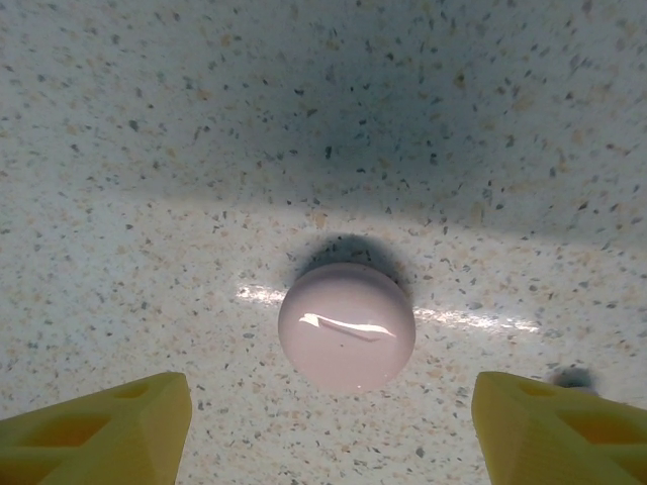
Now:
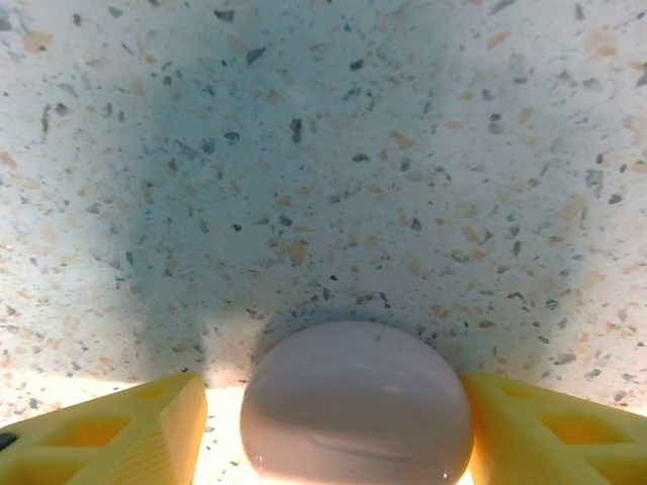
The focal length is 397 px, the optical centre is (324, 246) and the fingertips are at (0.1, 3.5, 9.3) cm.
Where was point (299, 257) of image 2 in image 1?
[321, 223]
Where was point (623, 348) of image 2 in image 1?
[510, 302]
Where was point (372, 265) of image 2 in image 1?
[362, 232]
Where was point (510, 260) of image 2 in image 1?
[441, 237]
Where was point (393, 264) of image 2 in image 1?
[374, 233]
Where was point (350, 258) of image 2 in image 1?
[350, 226]
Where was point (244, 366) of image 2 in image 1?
[280, 290]
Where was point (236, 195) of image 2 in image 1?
[291, 184]
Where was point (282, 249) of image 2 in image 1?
[312, 218]
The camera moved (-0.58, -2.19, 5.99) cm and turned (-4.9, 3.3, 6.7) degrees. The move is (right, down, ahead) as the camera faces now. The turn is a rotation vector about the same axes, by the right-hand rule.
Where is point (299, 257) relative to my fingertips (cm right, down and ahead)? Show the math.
In image 1: (321, 223)
Lens distortion: small
Without the rotation = (321, 223) rotated by (4.9, -3.3, -6.7) degrees = (293, 191)
Disparity in y = 191 - 257 = -66 px
Pixels from centre = 191 - 246 = -55 px
Depth = (focal length * move down - pixels from centre * move ahead) / disparity = (397 * (-2.19) - (-55) * 5.99) / (-66) = (-869.43 - (-329.45)) / (-66) = -539.98 / (-66) = 8.2 cm
Right of the camera = (x - centre x) * depth / focal length = (299 - 324) * 8.2 / 397 = -0.5 cm
Down from the camera = (y - centre y) * depth / focal length = (257 - 246) * 8.2 / 397 = 0.2 cm
Offset = (right, down, depth) - fingertips = (-0.5, 0.2, 8.2) - (0.1, 3.5, 9.3) = (-0.6, -3.3, -1.1) cm
Between the fingers? no
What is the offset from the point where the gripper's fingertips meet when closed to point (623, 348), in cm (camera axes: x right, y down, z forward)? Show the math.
In image 1: (510, 302)
Lens distortion: small
Without the rotation = (510, 302) rotated by (4.9, -3.3, -6.7) degrees = (485, 247)
Disparity in x = 485 - 623 = -138 px
Pixels from centre = 485 - 324 = 161 px
Depth = (focal length * move right - pixels from centre * move ahead) / disparity = (397 * (-0.58) - 161 * 5.99) / (-138) = (-230.26 - 964.39) / (-138) = -1194.65 / (-138) = 8.7 cm
Right of the camera = (x - centre x) * depth / focal length = (623 - 324) * 8.7 / 397 = 6.6 cm
Down from the camera = (y - centre y) * depth / focal length = (348 - 246) * 8.7 / 397 = 2.2 cm
Offset = (right, down, depth) - fingertips = (6.6, 2.2, 8.7) - (0.1, 3.5, 9.3) = (6.5, -1.3, -0.6) cm
Between the fingers? no
